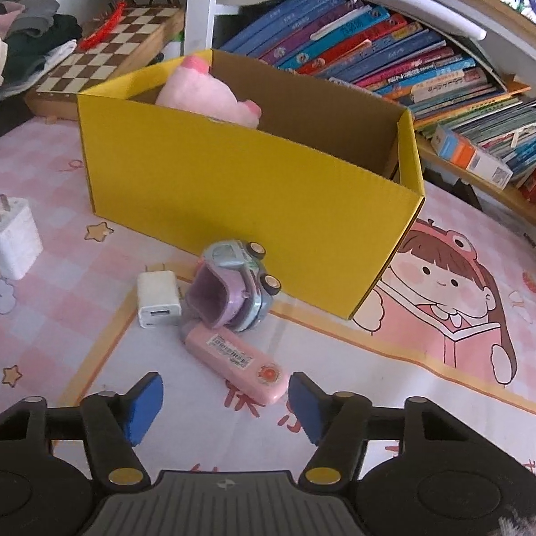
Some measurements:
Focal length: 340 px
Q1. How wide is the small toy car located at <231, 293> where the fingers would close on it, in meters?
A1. Around 0.049 meters.

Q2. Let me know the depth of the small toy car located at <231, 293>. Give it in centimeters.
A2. Around 19.0 centimeters.

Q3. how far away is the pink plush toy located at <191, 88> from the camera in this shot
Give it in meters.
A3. Around 0.213 meters.

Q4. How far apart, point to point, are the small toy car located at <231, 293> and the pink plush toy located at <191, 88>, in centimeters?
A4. Around 15.8 centimeters.

